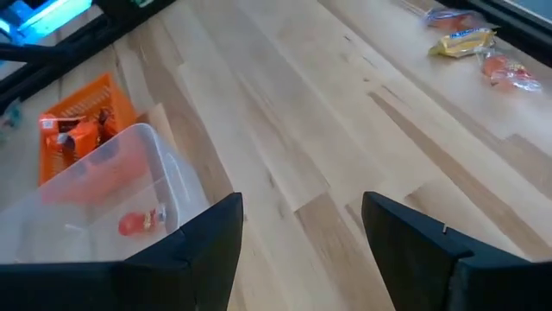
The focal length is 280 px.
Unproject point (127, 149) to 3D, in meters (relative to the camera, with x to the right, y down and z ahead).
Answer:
(-0.164, -0.007, 0.296)

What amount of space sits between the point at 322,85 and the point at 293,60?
0.194 ft

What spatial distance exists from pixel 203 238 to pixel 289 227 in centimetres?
20.7

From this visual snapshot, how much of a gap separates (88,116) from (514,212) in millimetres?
489

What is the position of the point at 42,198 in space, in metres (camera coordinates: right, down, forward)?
(-0.247, 0.043, 0.287)

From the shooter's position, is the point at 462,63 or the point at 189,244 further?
the point at 462,63

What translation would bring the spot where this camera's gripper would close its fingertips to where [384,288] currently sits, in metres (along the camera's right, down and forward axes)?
(0.071, 0.086, 0.114)

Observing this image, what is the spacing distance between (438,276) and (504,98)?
0.887ft

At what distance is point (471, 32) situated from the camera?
0.278 meters

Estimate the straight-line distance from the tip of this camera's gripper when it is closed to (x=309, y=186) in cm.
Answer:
17.1

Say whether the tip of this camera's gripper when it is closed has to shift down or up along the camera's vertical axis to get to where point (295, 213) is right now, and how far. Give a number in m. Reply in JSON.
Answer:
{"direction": "down", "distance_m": 0.037}

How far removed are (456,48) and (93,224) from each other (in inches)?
17.91

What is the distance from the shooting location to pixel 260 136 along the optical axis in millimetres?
323

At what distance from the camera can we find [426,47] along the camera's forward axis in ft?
1.011

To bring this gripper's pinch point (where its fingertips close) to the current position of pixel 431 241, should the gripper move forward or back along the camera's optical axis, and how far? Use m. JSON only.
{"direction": "back", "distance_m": 0.042}

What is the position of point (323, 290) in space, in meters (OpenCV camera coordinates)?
(0.034, 0.113, 0.235)

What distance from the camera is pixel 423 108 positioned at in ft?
0.914

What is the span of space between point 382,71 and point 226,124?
19.2cm

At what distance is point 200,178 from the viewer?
323 mm

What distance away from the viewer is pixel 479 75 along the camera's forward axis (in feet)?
0.902

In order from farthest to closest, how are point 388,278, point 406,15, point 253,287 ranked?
point 406,15, point 253,287, point 388,278

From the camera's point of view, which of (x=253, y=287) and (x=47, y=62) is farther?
(x=47, y=62)

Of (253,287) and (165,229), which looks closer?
(253,287)

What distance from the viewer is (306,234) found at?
10.22 inches

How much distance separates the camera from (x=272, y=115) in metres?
0.332

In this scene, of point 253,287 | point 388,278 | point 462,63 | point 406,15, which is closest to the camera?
point 388,278

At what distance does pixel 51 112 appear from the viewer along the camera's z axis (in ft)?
1.233
